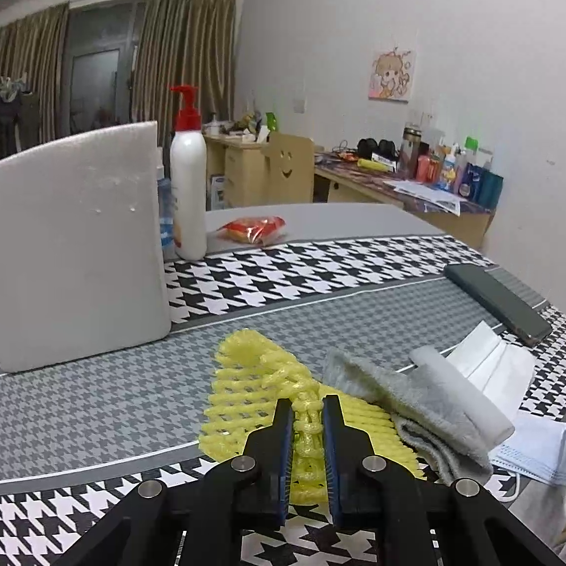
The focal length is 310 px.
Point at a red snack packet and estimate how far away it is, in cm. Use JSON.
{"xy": [245, 230], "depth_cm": 36.5}
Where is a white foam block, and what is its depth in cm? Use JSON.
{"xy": [80, 268], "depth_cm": 15.3}
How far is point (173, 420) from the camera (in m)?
0.169
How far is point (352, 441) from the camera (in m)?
0.087
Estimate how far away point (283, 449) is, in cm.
8.2
